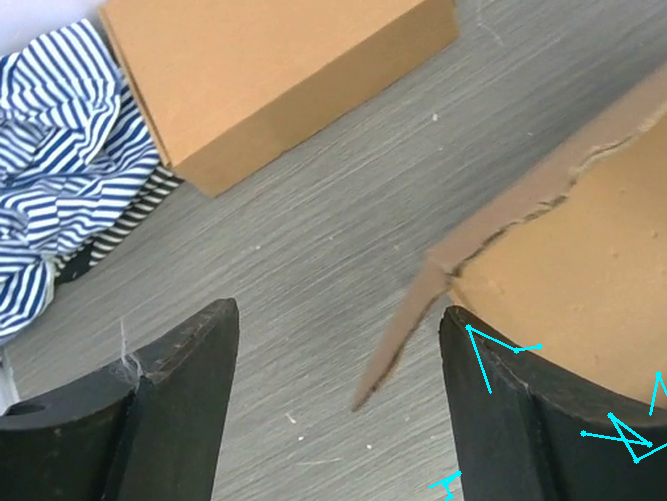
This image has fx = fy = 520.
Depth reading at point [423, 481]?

381 mm

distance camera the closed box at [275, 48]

405 mm

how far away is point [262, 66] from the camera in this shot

405 mm

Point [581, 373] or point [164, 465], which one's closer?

Point [164, 465]

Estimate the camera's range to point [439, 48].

427 mm

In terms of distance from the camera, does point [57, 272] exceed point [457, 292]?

Yep

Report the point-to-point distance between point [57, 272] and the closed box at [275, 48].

291 mm

